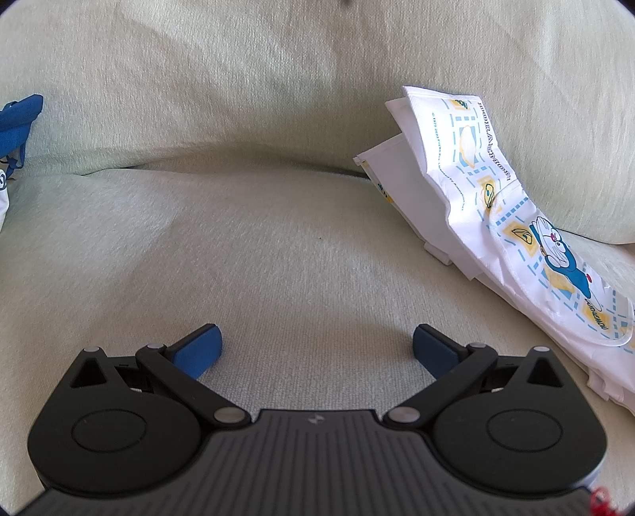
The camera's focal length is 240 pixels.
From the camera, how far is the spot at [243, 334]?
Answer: 5.1 in
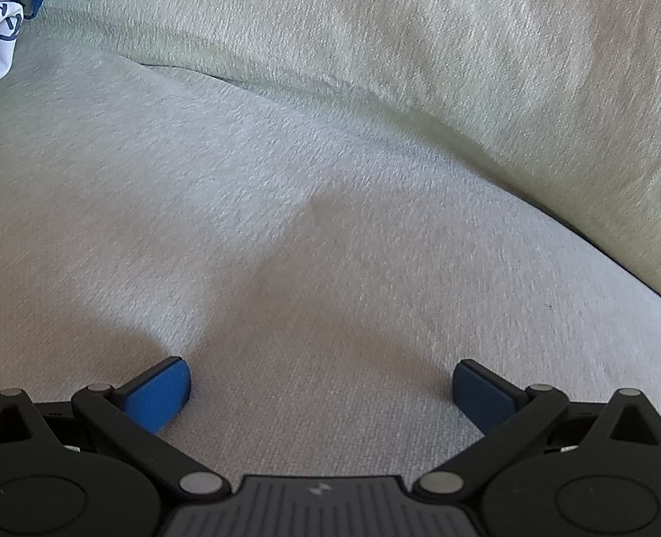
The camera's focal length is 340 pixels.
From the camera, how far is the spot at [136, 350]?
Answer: 5.3 in
